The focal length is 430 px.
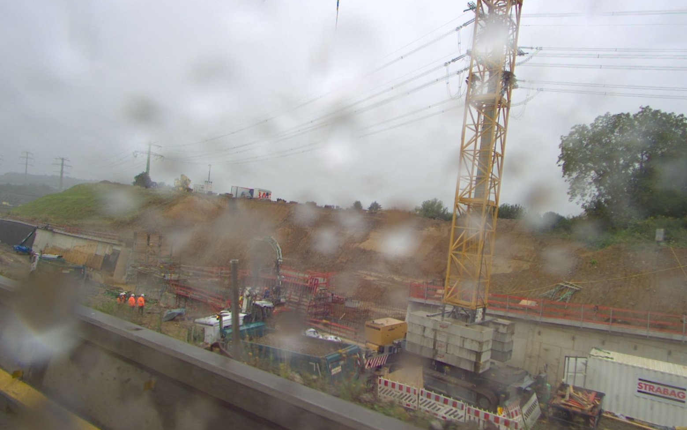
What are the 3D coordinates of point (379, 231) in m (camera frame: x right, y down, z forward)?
(5.76, 2.54, 69.46)

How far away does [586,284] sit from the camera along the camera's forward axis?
33447mm

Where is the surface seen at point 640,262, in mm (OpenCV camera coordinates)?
(23834, 3676, 34278)

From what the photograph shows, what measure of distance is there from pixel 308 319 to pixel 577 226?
35.3 metres

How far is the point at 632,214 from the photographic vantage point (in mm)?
45661

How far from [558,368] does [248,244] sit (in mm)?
31101

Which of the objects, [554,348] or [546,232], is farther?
[546,232]

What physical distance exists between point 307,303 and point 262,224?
39.7 m

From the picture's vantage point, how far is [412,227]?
67479 mm

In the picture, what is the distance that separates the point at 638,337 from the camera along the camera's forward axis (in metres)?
26.4

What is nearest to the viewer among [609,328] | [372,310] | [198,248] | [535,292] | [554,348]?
[198,248]

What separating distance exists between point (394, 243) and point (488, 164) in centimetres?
4465

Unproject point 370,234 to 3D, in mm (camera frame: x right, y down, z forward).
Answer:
(4407, 3022, 69593)

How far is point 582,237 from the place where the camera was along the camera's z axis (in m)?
46.1

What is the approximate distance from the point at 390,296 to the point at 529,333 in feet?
72.2

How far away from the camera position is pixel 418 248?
62272 mm

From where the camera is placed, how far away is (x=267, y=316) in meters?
28.1

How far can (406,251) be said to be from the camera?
62.6 meters

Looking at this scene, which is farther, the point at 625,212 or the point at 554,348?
the point at 625,212

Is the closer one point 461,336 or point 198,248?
point 198,248

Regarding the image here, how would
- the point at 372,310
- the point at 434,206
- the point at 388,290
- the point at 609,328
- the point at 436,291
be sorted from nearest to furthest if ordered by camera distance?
the point at 609,328, the point at 436,291, the point at 372,310, the point at 388,290, the point at 434,206

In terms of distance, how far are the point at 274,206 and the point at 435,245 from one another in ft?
199

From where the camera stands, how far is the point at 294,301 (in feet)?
132
